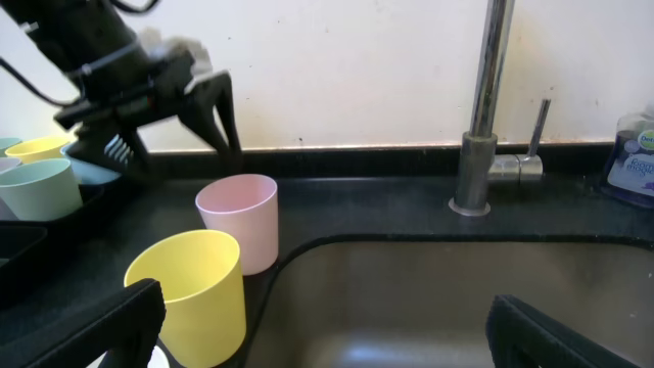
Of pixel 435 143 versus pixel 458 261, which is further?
pixel 435 143

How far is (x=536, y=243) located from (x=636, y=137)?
178 mm

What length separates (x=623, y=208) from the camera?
1.307ft

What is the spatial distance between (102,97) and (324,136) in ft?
0.99

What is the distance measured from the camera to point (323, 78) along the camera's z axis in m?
0.46

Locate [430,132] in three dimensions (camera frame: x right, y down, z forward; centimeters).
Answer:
(15.2, -7.9, 48.1)

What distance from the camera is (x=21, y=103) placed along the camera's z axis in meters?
0.52

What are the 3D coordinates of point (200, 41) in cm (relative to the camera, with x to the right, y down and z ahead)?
(-16.8, -19.7, 45.0)

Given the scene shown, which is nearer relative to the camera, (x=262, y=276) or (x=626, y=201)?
(x=262, y=276)

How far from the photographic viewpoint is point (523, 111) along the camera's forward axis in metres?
0.46

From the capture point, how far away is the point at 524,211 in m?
0.40

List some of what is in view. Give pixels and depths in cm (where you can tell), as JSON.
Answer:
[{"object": "pink cup", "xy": [240, 221], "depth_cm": 29.4}, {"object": "soap bottle", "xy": [633, 153], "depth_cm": 39.2}, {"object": "faucet", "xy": [491, 102], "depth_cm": 35.2}, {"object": "yellow cup", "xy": [194, 291]}]

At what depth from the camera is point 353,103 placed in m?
0.47

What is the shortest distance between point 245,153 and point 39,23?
1.023 feet

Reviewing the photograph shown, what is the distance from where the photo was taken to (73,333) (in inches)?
2.64

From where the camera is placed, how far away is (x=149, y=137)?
0.53 meters

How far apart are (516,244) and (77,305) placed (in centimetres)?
45.6

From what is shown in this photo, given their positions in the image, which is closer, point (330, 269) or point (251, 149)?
point (330, 269)
